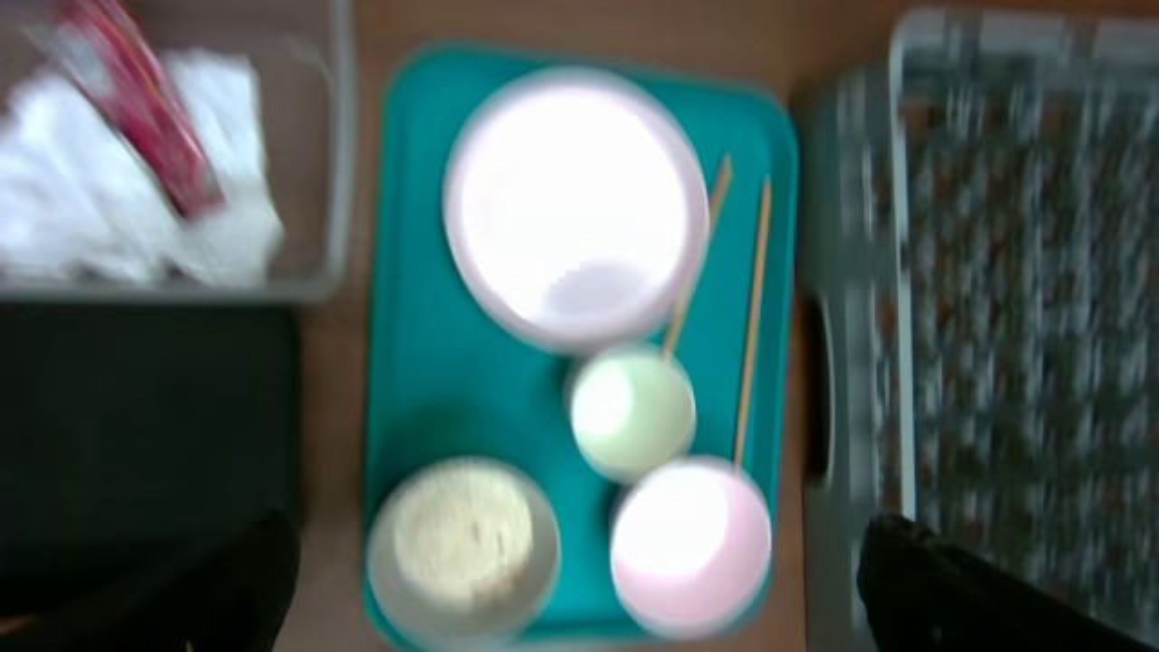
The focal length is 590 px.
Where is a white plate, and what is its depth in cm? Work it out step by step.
Position in the image: (573, 192)
Edge pixels: (449, 242), (700, 173)
Apparent span = sqrt((700 - 449)^2 + (242 - 173)^2) = 260 px
True span ≈ 19.0 cm
Depth = focal length * true span / apparent span = 590 * 19.0 / 260 = 43.1 cm
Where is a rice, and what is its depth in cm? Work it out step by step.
Position in the image: (464, 515)
Edge pixels: (448, 465), (479, 607)
Apparent span = sqrt((479 - 448)^2 + (607 - 465)^2) = 145 px
True span ≈ 9.8 cm
Depth = focal length * true span / apparent span = 590 * 9.8 / 145 = 39.9 cm
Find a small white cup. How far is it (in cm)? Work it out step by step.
Position in the image: (629, 388)
Edge pixels: (603, 353), (660, 466)
Apparent span = sqrt((660 - 603)^2 + (466 - 353)^2) = 127 px
True span ≈ 7.9 cm
Depth = focal length * true span / apparent span = 590 * 7.9 / 127 = 36.7 cm
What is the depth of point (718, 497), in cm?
43.5
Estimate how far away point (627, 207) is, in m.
0.431
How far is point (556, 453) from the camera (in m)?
0.429
